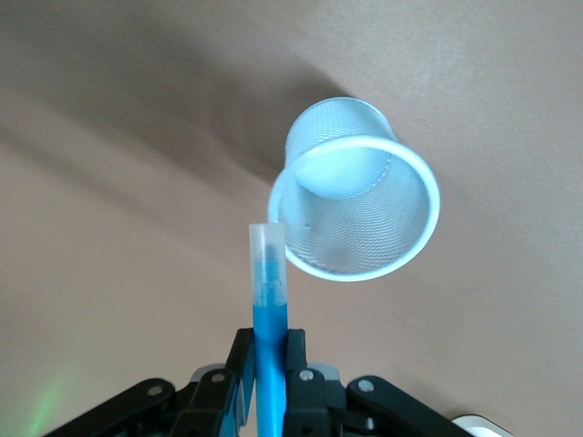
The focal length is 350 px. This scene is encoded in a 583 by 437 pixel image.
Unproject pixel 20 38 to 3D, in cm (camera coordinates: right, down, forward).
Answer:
(-17.7, -11.8, 22.7)

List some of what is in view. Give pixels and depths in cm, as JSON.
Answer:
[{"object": "blue cup", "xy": [355, 191], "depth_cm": 27.4}, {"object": "blue marker", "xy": [269, 314], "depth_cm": 14.4}]

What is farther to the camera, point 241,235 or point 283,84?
point 241,235

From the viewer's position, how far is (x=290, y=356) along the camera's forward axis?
133 millimetres

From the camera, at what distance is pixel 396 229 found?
215 millimetres

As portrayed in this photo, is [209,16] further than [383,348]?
No

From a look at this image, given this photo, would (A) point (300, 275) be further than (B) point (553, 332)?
No

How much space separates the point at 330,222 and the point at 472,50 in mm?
146

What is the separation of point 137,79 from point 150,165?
6.4 centimetres

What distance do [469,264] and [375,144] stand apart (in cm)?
21.7

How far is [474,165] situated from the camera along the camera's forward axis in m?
0.270

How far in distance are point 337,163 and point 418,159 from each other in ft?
0.328

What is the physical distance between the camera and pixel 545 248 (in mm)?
311

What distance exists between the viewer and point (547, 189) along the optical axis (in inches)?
11.03

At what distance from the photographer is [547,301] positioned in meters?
0.347

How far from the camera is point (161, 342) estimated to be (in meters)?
0.390

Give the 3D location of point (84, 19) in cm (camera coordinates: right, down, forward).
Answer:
(-13.2, -12.7, 22.1)

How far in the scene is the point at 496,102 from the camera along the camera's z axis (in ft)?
0.800
